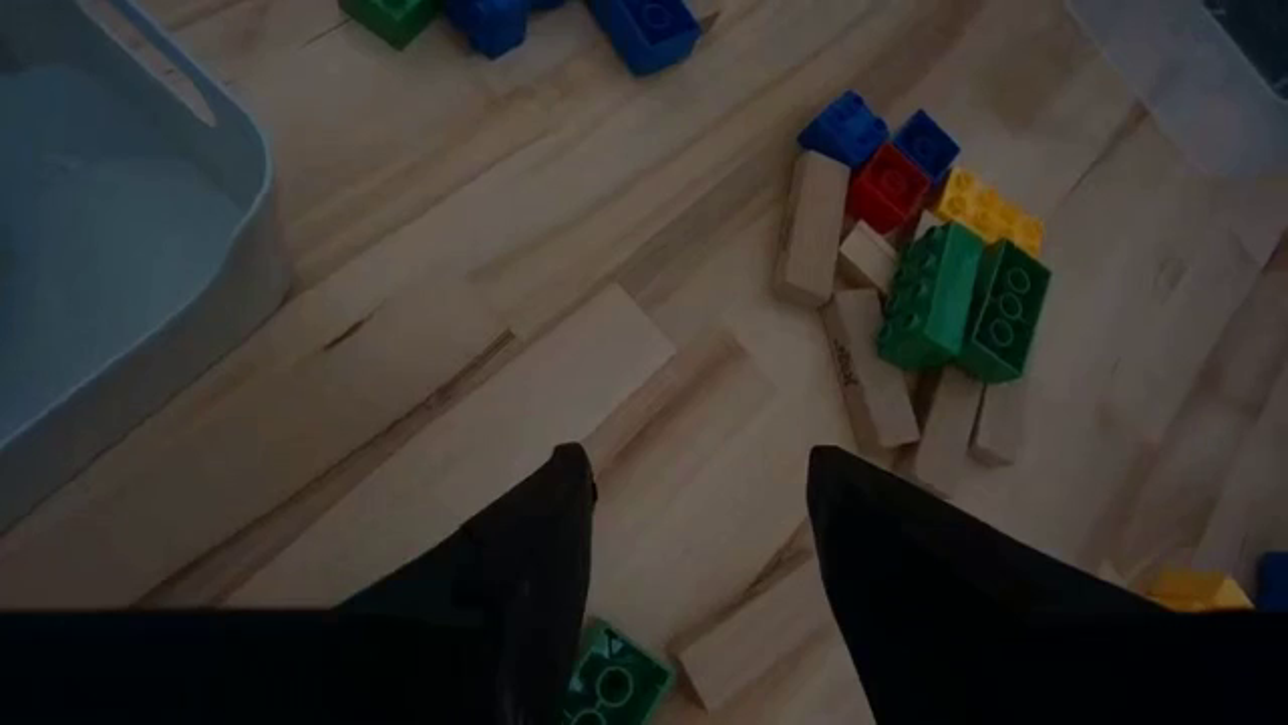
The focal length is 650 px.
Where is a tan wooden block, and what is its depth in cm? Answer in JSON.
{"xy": [820, 182], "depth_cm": 31.9}
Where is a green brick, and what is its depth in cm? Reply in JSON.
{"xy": [928, 309], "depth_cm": 28.1}
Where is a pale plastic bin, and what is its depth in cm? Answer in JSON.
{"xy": [145, 274], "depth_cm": 22.9}
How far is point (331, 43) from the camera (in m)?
0.274
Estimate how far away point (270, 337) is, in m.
0.240
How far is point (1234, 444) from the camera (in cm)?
39.0
